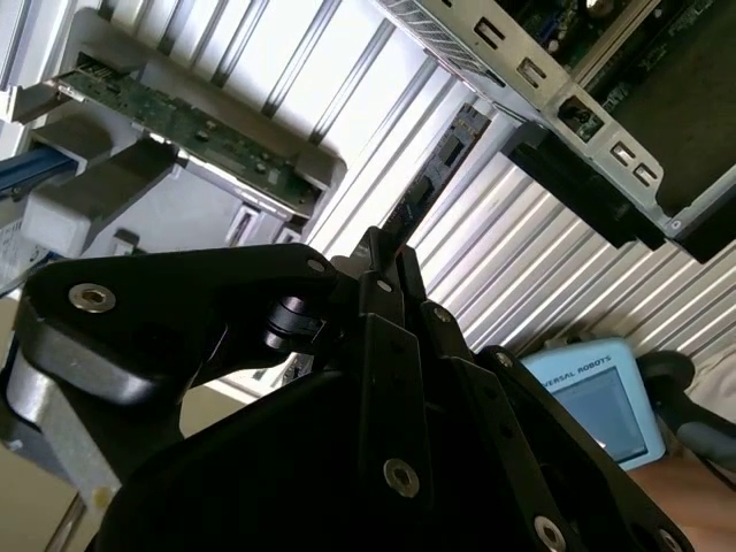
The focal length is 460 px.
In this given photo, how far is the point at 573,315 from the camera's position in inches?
17.06

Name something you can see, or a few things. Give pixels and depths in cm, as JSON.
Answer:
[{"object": "ram", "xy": [435, 168], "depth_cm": 14.9}]

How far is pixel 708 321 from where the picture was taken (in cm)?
44.7

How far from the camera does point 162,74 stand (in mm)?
316

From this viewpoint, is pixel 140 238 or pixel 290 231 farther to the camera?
pixel 140 238

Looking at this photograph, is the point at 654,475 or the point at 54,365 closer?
the point at 54,365

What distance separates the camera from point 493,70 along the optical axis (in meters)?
0.17

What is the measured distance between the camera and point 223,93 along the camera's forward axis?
32.7 centimetres

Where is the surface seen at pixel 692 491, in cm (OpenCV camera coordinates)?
(50.3, 33.4, 69.5)

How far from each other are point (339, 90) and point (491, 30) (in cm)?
18.5

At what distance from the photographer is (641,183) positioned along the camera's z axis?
0.628ft

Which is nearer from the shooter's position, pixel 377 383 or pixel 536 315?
pixel 377 383

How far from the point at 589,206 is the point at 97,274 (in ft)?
0.72

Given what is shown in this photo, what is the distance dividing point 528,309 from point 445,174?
315mm

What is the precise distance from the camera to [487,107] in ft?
1.10

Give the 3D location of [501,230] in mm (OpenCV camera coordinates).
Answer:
(115, -38, 387)

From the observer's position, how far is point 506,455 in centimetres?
7.4

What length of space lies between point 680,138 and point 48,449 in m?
0.32
